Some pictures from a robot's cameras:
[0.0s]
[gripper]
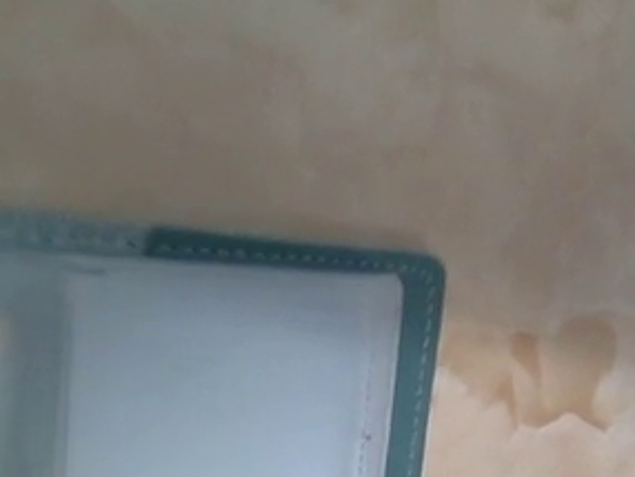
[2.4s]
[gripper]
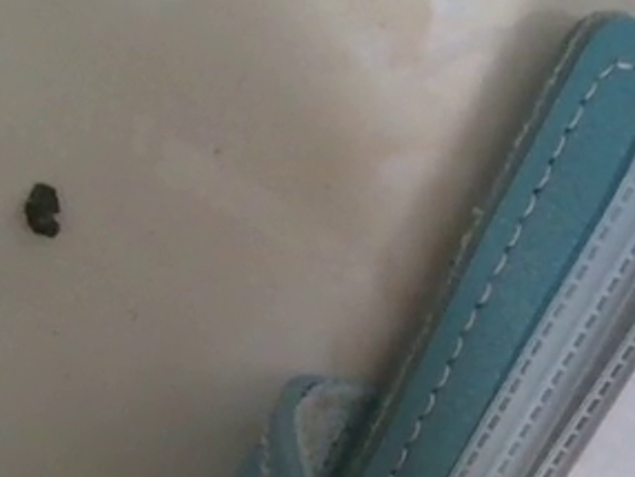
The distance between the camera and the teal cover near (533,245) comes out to 8 cm.
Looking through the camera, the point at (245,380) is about 8 cm away.
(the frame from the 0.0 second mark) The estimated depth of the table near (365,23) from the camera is 15 cm.
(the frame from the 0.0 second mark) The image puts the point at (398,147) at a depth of 16 cm.
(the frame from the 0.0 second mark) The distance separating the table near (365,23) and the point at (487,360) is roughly 7 cm.
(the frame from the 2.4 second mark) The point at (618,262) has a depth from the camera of 8 cm.
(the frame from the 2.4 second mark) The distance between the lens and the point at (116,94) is 7 cm.
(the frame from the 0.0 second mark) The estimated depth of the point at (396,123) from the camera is 16 cm.
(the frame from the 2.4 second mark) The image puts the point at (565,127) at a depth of 8 cm.
